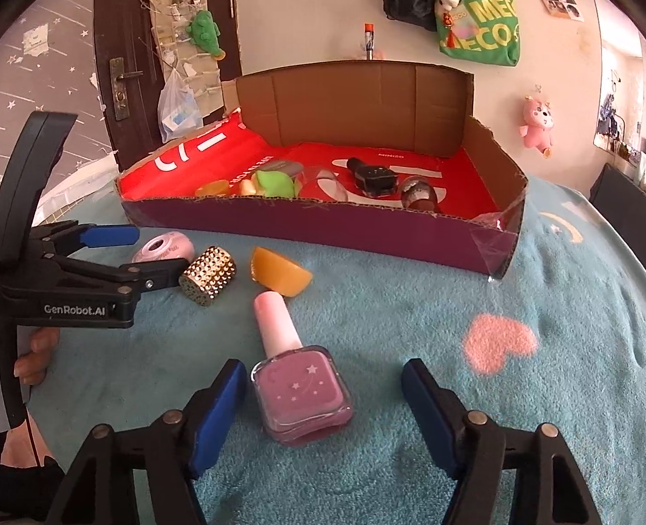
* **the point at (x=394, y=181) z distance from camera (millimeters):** 242
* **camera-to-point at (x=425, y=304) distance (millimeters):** 147
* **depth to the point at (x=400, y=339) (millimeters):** 129
